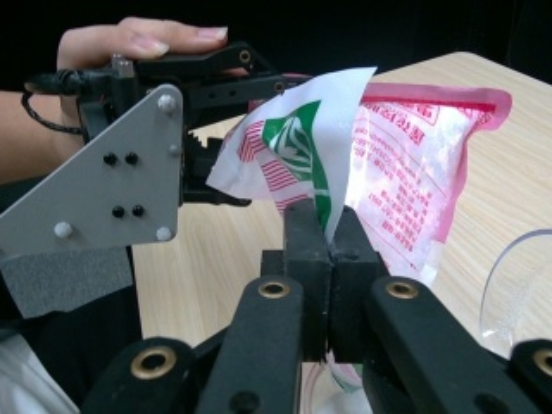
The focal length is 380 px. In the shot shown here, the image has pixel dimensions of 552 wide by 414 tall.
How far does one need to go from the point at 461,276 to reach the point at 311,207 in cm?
25.1

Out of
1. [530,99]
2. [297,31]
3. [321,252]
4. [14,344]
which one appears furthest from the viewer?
[297,31]

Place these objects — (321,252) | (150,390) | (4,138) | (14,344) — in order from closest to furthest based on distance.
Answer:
1. (150,390)
2. (321,252)
3. (4,138)
4. (14,344)

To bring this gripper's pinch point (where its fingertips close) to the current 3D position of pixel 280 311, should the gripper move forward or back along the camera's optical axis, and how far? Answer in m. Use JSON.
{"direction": "back", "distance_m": 0.046}

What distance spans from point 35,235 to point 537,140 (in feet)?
1.65

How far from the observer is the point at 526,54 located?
4.434 feet

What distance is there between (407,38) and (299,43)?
19.88 inches

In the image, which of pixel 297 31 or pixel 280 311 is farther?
pixel 297 31

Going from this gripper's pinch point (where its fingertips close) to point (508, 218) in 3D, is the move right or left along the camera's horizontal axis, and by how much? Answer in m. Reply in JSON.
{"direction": "right", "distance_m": 0.211}

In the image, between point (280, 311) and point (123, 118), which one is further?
point (123, 118)

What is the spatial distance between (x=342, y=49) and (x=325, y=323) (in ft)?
4.60

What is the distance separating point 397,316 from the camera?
0.210 ft

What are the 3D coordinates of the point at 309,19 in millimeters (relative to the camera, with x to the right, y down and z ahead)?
(110, -609, 1213)

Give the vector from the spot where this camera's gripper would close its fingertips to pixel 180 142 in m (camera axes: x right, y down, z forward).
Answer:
(-0.044, -0.029, 0.019)

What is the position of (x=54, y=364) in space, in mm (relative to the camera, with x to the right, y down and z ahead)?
(-219, 156, 373)

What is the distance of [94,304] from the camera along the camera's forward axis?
447 mm

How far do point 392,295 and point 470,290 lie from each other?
0.27m

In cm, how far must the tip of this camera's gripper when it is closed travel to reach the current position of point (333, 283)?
3.3

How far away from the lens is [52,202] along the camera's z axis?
0.13 meters

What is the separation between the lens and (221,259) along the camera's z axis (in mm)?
363

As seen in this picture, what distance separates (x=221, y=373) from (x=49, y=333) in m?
0.43

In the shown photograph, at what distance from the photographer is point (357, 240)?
8.7 cm

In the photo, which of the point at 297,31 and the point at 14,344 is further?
the point at 297,31

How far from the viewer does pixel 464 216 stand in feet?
1.18

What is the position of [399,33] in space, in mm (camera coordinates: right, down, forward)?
(474, -666, 1422)

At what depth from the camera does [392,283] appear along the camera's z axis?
0.07 m

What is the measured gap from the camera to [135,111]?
0.12 meters
